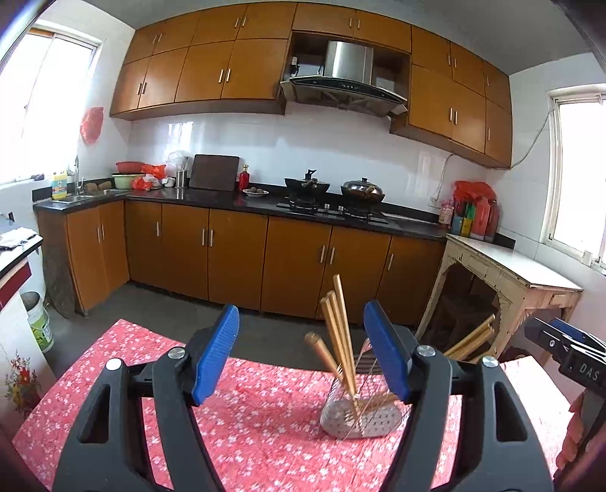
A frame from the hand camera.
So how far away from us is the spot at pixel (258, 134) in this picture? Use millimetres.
It's 1703 mm away.

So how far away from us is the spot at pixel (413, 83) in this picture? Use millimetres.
It's 1207 mm away.

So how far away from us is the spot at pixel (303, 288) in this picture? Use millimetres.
It's 1458 mm away.

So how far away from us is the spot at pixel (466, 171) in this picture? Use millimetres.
It's 1690 mm away.

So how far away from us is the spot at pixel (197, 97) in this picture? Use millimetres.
It's 1287 mm away.

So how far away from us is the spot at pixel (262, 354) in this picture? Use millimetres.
It's 1197 mm away.

